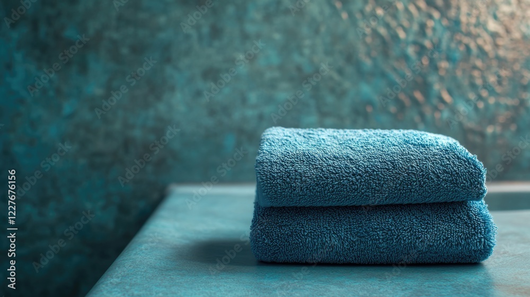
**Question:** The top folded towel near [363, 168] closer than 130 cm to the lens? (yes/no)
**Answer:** yes

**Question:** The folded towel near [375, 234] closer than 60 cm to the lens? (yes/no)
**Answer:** no

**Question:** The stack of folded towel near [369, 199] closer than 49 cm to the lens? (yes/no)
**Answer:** no

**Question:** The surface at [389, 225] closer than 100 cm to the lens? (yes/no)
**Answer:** yes

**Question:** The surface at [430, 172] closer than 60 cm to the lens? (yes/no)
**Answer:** no

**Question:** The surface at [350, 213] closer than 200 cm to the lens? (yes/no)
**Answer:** yes

